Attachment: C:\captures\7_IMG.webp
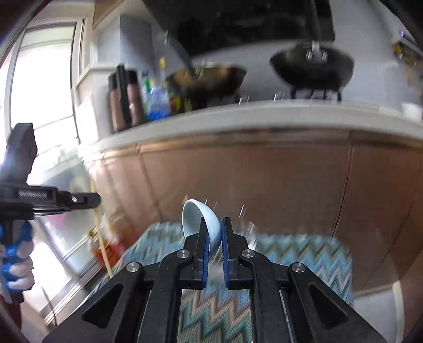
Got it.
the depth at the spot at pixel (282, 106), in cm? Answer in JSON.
{"answer_cm": 28}
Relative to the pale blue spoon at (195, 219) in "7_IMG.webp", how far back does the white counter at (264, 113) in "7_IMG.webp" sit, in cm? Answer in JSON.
{"answer_cm": 16}
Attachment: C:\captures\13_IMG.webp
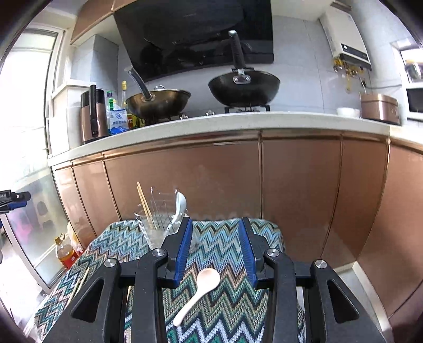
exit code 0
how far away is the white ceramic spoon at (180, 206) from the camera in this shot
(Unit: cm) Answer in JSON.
{"answer_cm": 37}
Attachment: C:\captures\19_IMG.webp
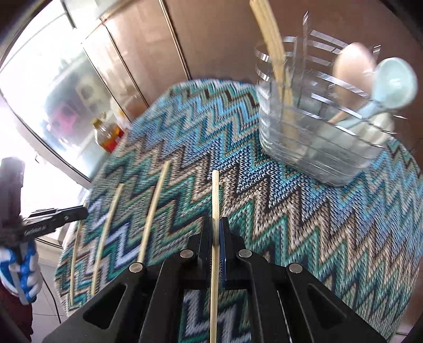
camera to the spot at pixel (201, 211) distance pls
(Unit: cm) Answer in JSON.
{"answer_cm": 19}
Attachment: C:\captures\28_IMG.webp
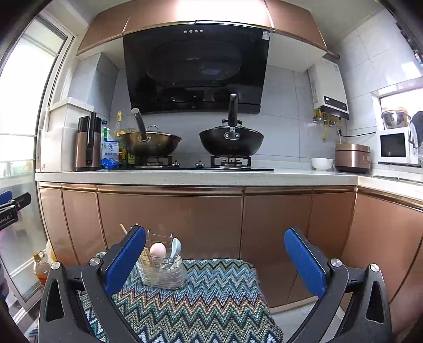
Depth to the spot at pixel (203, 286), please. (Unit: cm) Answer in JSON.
{"answer_cm": 42}
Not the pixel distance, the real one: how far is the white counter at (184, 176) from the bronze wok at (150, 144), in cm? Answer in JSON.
{"answer_cm": 31}
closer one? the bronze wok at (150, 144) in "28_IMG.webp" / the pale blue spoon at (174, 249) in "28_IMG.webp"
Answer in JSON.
{"answer": "pale blue spoon"}
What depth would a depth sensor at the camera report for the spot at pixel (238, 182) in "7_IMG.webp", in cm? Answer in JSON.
{"answer_cm": 40}
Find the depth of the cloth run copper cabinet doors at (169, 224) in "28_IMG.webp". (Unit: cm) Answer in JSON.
{"answer_cm": 56}
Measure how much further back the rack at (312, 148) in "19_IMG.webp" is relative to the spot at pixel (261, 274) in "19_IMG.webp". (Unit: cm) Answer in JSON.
{"answer_cm": 8}
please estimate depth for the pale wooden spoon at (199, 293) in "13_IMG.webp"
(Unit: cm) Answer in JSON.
{"answer_cm": 28}
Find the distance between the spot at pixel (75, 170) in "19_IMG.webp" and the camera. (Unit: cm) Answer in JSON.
{"answer_cm": 73}
